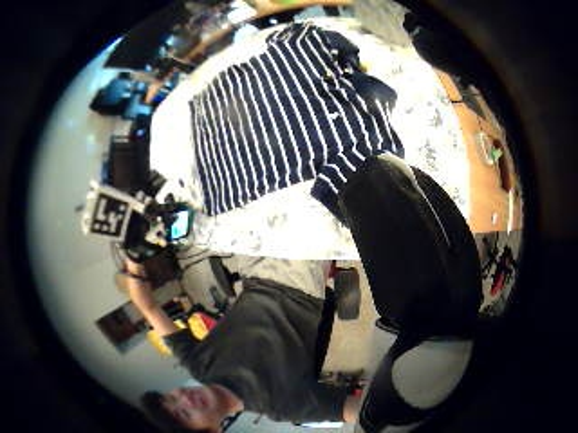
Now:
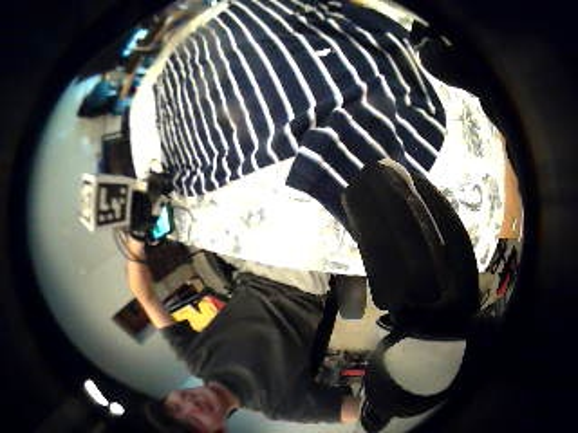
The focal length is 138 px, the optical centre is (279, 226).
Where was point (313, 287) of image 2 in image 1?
[313, 289]
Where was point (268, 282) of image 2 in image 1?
[273, 284]
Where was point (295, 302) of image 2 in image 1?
[297, 302]
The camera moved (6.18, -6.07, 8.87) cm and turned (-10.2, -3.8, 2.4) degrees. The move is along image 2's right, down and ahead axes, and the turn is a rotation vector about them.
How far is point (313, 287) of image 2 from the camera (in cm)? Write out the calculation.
Same point in image 1: (313, 289)
Lens distortion: small
With the camera's turn undone = (313, 289) rotated by (10.2, 3.8, -2.4) degrees = (323, 261)
Disparity in y = 261 - 287 = -26 px
Pixels from centre = 261 - 226 = 35 px
Depth = (focal length × move down - pixels from centre × move ahead) / disparity = (138 × (-6.07) - 35 × 8.87) / (-26) = (-837.66 - 310.45) / (-26) = -1148.11 / (-26) = 44.2 cm
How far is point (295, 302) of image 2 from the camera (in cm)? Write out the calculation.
Same point in image 1: (297, 302)
Lens distortion: too large to triangulate
Depth ≈ 41.0 cm
